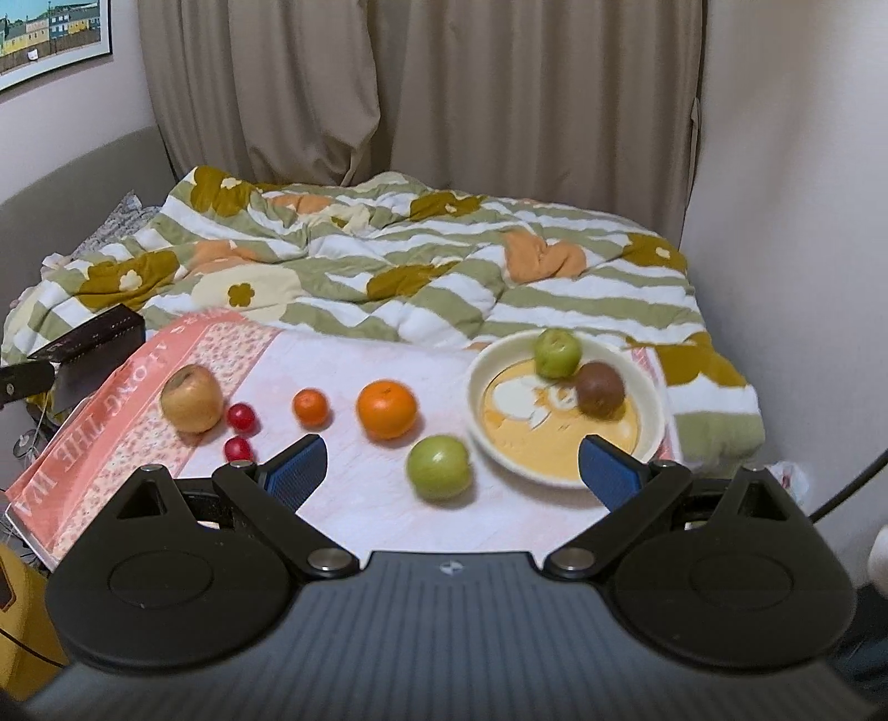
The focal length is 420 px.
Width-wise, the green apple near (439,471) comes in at 51 mm.
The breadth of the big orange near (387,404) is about 54 mm.
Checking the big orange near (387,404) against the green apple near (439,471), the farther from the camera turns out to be the big orange.
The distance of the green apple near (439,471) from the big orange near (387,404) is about 85 mm.
